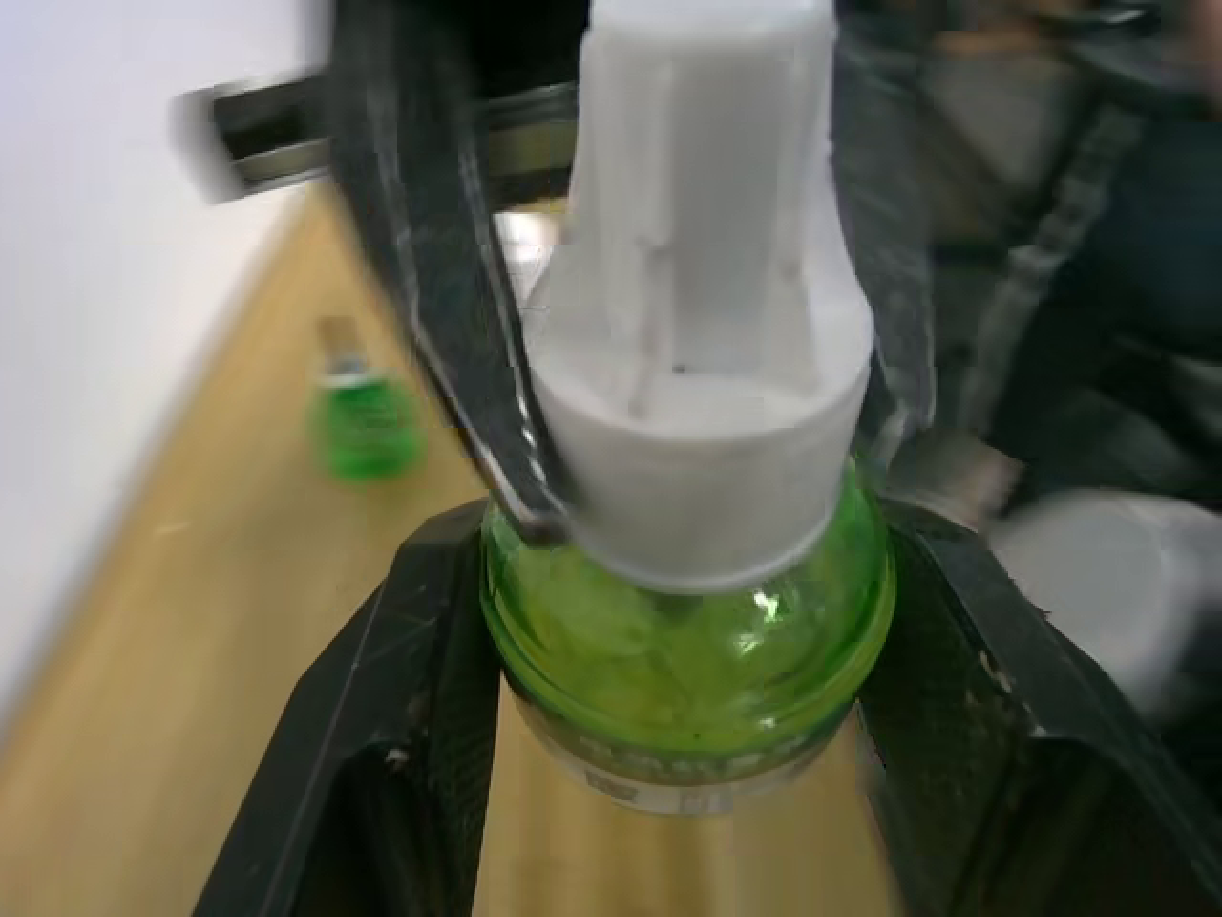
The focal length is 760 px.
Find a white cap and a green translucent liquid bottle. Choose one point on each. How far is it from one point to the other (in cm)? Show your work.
White cap: pixel (701, 333), depth ≈ 5.2 cm
Green translucent liquid bottle: pixel (680, 702), depth ≈ 6.5 cm
Offset in the image plane ≈ 3.0 cm
Depth offset = 6.5 - 5.2 = 1.3 cm
Distance = √(offset in the image plane² + depth offset²) = √(3.0² + 1.3²) = 3.3 cm
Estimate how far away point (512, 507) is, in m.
0.062
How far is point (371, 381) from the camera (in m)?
0.350
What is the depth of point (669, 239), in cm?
4.9
